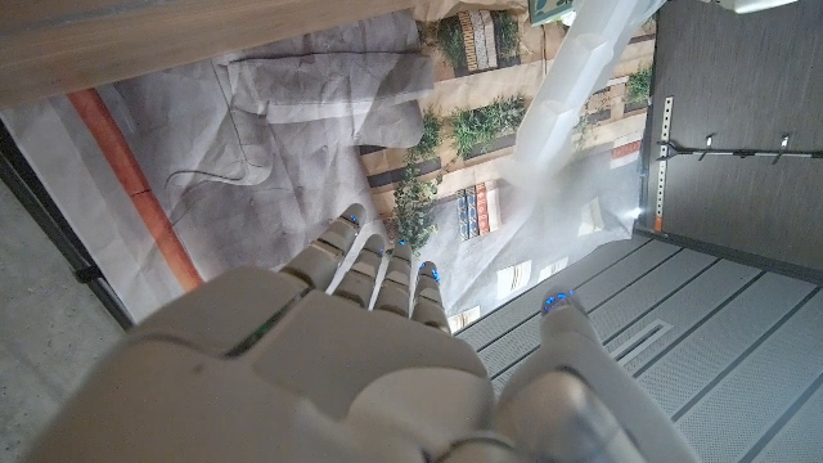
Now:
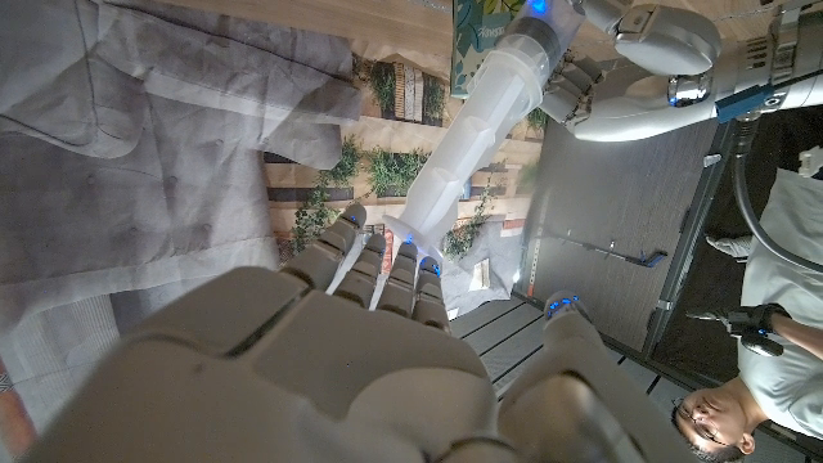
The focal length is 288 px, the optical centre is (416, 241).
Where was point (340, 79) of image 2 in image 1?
[409, 53]
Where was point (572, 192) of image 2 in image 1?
[709, 87]
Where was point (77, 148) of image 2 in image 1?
[239, 181]
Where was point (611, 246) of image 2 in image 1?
[783, 143]
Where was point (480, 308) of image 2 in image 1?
[594, 252]
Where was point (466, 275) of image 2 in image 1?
[572, 221]
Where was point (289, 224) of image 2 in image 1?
[391, 204]
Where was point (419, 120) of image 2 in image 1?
[495, 65]
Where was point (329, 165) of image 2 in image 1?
[415, 141]
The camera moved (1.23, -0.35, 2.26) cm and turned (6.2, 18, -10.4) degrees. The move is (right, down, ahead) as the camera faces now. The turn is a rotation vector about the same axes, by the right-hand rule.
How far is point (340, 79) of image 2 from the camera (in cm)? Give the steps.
Match in image 1: (409, 53)
Lens distortion: small, but non-square pixels can throw off triangulation
Depth by eye ~ 65.1 cm
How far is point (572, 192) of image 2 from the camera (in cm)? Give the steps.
Match in image 1: (709, 87)
Lens distortion: small, but non-square pixels can throw off triangulation
Depth by eye ~ 217.7 cm
